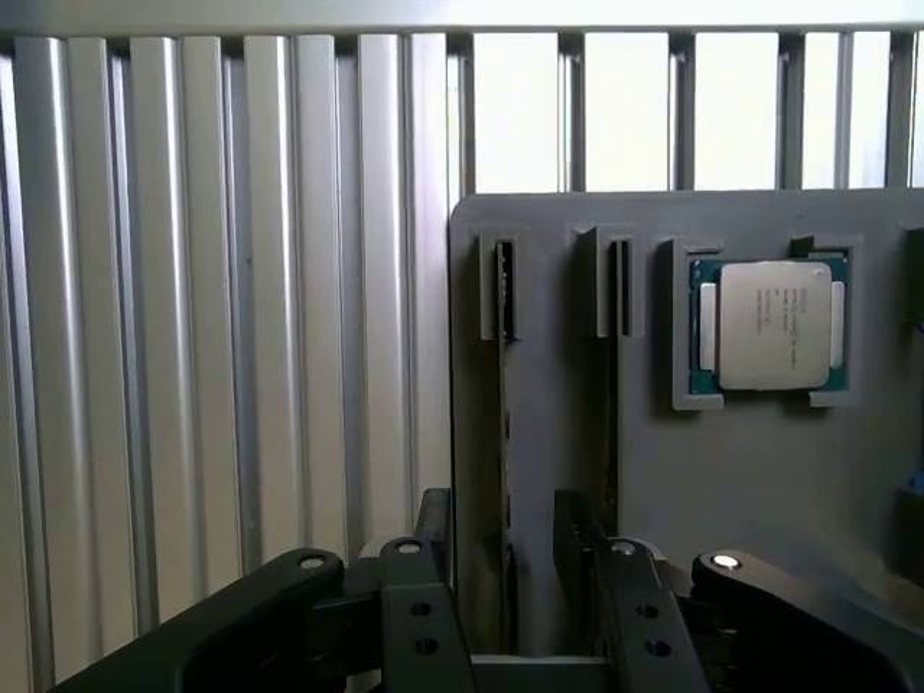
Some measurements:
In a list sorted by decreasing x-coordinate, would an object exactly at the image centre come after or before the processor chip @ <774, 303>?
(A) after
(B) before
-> A
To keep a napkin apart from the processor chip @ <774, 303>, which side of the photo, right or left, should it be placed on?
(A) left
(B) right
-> A
